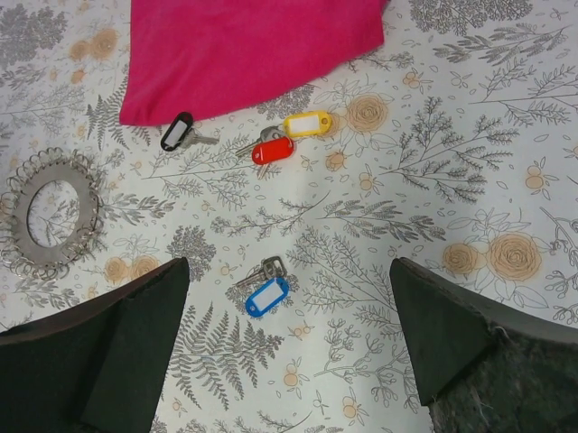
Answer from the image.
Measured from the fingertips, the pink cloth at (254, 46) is 0.305 m away.
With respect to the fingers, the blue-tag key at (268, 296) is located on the left.
